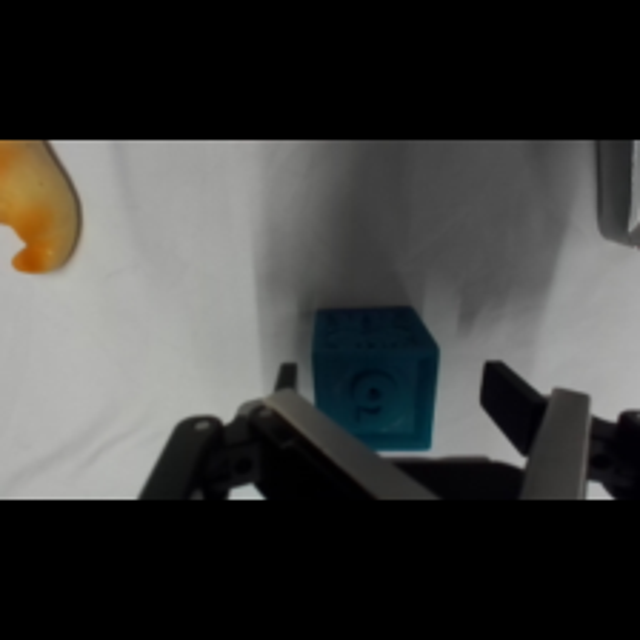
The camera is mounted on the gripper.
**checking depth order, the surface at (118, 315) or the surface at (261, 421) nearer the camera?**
the surface at (261, 421)

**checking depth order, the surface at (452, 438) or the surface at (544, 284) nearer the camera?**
the surface at (544, 284)

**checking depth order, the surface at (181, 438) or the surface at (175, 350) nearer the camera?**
the surface at (181, 438)

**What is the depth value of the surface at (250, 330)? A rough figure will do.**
20 cm

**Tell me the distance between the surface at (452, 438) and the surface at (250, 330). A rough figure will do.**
15 cm

